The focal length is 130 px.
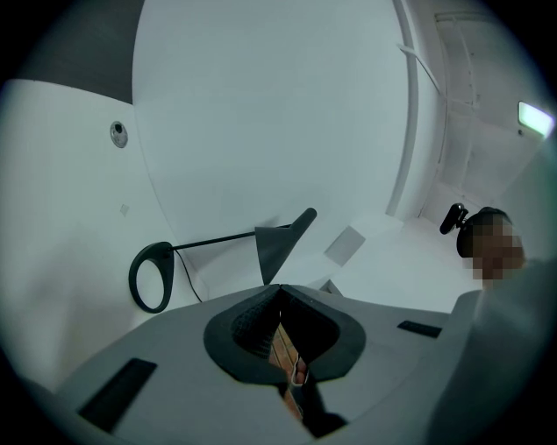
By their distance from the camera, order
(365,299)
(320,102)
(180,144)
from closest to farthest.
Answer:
(180,144), (320,102), (365,299)

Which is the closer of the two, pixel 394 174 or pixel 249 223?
pixel 249 223

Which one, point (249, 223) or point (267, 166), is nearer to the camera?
point (267, 166)

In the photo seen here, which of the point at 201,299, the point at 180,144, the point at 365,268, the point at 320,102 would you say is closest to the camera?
the point at 180,144

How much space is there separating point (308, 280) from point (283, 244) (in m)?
0.416

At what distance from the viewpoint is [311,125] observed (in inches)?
14.77

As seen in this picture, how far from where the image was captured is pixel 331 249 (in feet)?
2.437

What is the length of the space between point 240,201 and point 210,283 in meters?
0.418

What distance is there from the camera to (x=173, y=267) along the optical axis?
0.303 m

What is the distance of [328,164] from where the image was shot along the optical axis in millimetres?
474

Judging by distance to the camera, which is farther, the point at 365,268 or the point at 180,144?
the point at 365,268

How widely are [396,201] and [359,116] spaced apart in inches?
27.84

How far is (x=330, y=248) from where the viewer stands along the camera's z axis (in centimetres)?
75.0

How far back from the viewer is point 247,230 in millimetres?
488

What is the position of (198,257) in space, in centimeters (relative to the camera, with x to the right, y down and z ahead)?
(-31.1, 13.9, 46.1)

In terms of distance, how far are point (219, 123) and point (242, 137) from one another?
0.075 meters

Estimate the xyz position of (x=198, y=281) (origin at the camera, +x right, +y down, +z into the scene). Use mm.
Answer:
(-334, 249, 478)

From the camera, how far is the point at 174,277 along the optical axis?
0.318 meters

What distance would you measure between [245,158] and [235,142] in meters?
0.055

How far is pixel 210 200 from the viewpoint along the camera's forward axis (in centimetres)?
38.2

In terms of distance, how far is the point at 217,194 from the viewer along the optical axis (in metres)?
0.381

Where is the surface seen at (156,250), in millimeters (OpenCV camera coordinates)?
(-302, 69, 255)

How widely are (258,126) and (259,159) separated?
9.8cm
